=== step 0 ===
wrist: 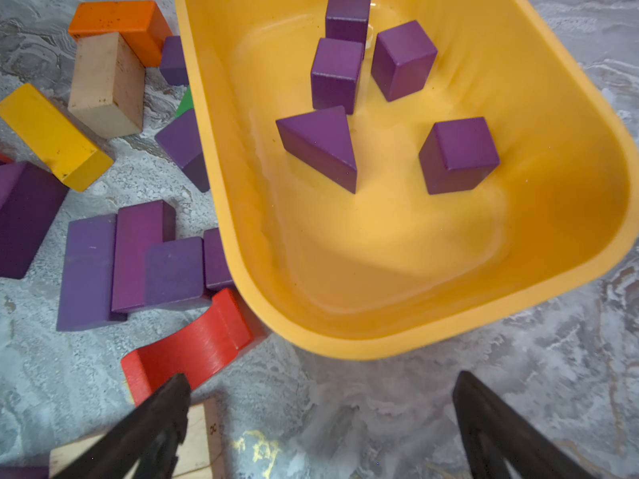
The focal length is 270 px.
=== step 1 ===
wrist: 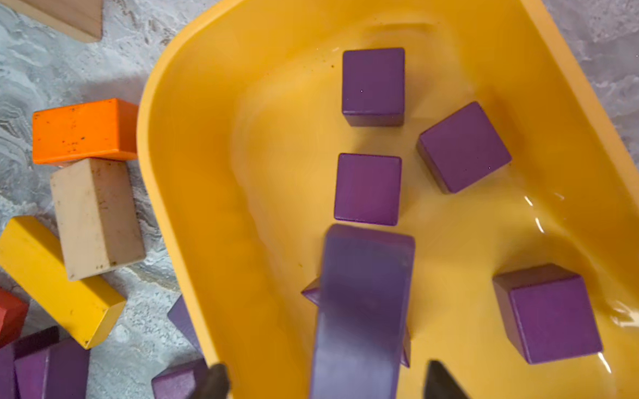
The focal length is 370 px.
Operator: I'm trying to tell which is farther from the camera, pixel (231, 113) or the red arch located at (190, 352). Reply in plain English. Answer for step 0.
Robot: pixel (231, 113)
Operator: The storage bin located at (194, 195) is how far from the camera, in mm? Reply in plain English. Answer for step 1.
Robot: Approximately 174 mm.
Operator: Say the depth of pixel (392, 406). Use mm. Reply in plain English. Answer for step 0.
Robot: Approximately 142 mm.
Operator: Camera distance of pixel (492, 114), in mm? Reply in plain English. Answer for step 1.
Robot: Pixel (492, 114) sits about 181 mm away.
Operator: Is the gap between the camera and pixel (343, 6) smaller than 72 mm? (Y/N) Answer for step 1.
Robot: N
